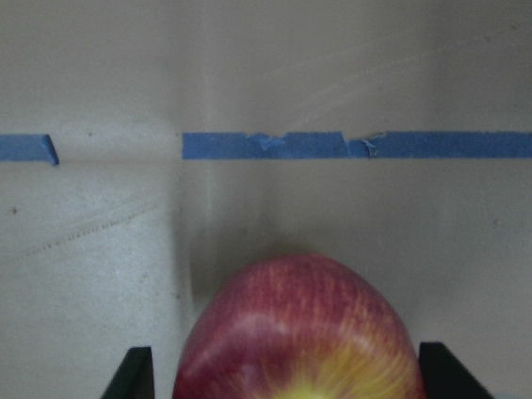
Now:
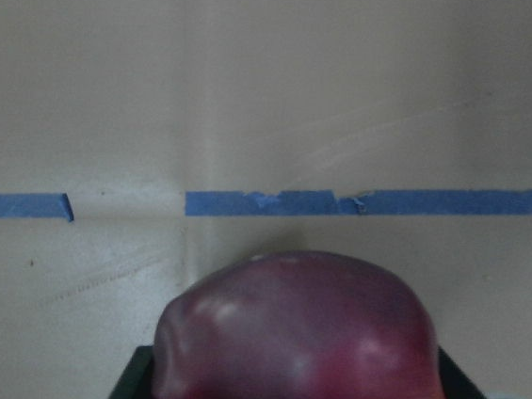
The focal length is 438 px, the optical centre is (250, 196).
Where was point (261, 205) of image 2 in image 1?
[265, 148]
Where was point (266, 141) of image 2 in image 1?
[272, 77]
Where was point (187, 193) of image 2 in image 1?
[185, 134]
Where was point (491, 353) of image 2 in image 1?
[493, 297]
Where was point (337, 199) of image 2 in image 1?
[347, 141]
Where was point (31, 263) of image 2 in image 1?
[14, 211]
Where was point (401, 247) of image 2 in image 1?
[411, 192]
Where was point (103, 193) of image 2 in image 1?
[90, 134]
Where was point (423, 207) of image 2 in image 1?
[436, 150]
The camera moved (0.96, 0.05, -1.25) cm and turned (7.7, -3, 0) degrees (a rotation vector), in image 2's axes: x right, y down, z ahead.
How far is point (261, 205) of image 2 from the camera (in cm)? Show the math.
Same point in image 1: (265, 148)
Lens distortion: small
With the camera's turn undone = (265, 148) rotated by (-7.7, 3, 0) degrees = (288, 207)
Disparity in x = 288 − 261 = 27 px
Pixels from centre = 288 − 250 = 38 px
Depth = (focal length × move right − pixels from centre × move ahead) / disparity = (438 × 0.96 − 38 × (-1.25)) / 27 = (420.48 − (-47.5)) / 27 = 467.98 / 27 = 17.3 cm
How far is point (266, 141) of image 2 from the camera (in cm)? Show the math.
Same point in image 1: (272, 77)
Lens distortion: small
With the camera's turn undone = (272, 77) rotated by (-7.7, 3, 0) degrees = (294, 138)
Disparity in x = 294 − 266 = 28 px
Pixels from centre = 294 − 250 = 44 px
Depth = (focal length × move right − pixels from centre × move ahead) / disparity = (438 × 0.96 − 44 × (-1.25)) / 28 = (420.48 − (-55)) / 28 = 475.48 / 28 = 17.0 cm
